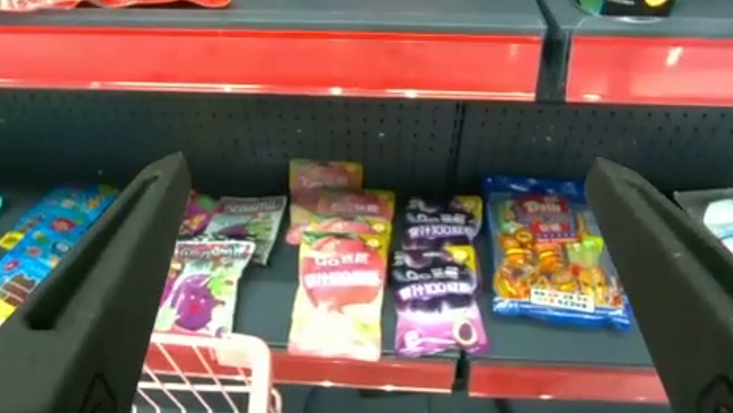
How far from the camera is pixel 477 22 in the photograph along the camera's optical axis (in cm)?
31.6

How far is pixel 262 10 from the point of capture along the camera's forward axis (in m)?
0.334

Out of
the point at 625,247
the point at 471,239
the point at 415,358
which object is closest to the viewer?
the point at 625,247

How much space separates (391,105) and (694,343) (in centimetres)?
63.6

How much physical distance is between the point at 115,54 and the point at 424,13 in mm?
205

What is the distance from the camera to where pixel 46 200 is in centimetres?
76.2

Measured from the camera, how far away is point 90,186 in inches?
30.70

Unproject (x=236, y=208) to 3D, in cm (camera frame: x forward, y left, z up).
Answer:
(75.7, 19.4, -0.3)

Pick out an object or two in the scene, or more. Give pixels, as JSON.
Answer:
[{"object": "cart", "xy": [215, 387]}]

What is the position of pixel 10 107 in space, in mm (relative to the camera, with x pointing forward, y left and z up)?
(730, 520, 144)

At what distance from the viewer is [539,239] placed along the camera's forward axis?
690 mm

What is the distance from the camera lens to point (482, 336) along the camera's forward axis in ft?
2.024

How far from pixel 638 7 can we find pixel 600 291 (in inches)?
16.09

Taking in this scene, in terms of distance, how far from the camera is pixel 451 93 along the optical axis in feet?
1.084

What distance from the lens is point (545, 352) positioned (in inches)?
24.16

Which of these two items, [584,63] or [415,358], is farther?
[415,358]

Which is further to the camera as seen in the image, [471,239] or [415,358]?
[471,239]

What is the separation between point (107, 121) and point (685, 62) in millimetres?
715
